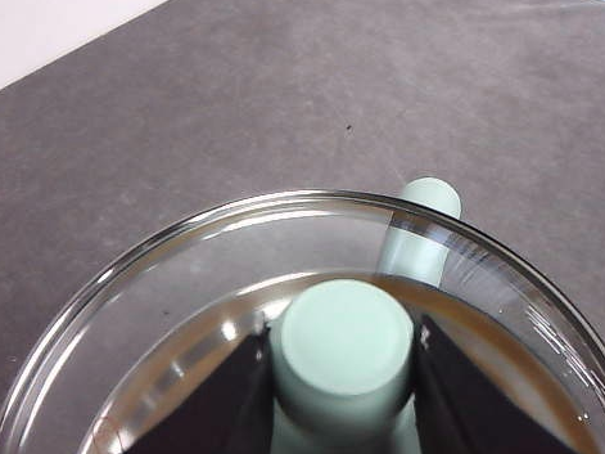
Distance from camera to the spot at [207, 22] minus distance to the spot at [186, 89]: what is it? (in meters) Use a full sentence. The spot at [207, 22] is farther from the camera than the spot at [186, 89] by 0.081 m.
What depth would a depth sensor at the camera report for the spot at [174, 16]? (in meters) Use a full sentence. The distance from the camera to the spot at [174, 16] is 0.631 m.
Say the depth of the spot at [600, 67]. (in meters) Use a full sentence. The spot at [600, 67] lies at roughly 0.557 m from the camera.
